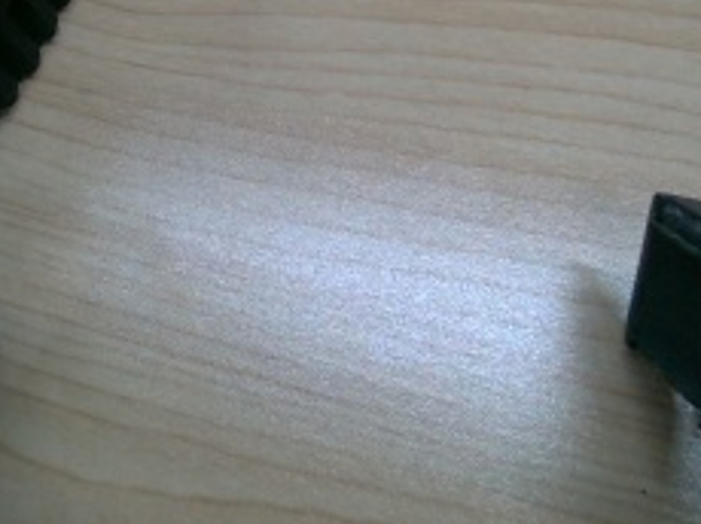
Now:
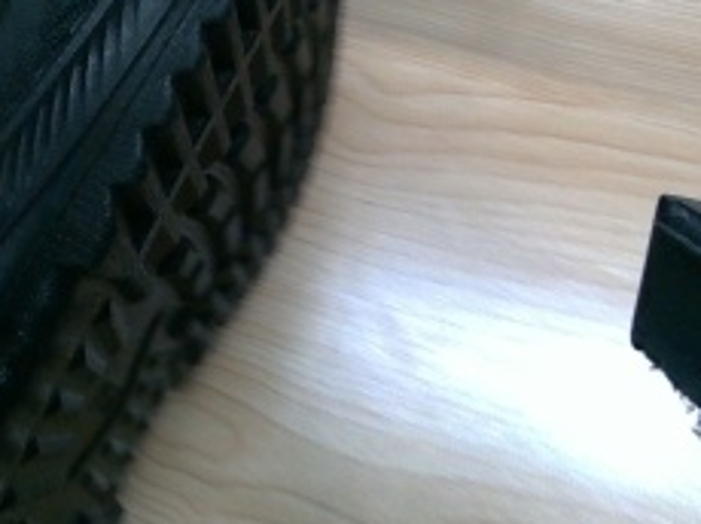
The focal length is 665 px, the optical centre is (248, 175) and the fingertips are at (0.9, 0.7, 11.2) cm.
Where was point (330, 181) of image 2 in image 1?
[90, 38]
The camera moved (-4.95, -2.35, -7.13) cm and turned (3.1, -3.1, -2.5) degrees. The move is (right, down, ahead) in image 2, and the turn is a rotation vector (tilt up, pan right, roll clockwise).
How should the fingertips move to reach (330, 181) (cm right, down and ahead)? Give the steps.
Match in image 1: (90, 38)
Lens distortion: small
Without the rotation = (90, 38) rotated by (-3.1, 3.1, 2.5) degrees = (134, 71)
Shift in x = 134 - 330 = -196 px
Pixels from centre = 134 - 248 = -114 px
Depth = (focal length · move right - pixels from centre · move ahead) / shift = (665 · (-4.95) - (-114) · (-7.13)) / (-196) = (-3291.75 - 812.82) / (-196) = -4104.57 / (-196) = 20.9 cm
Right of the camera = (x - centre x) · depth / focal length = (330 - 248) · 20.9 / 665 = 2.6 cm
Down from the camera = (y - centre y) · depth / focal length = (181 - 175) · 20.9 / 665 = 0.2 cm
Offset = (right, down, depth) - fingertips = (2.6, 0.2, 20.9) - (0.9, 0.7, 11.2) = (1.7, -0.5, 9.7) cm
Would the fingertips close on that exact spot? no
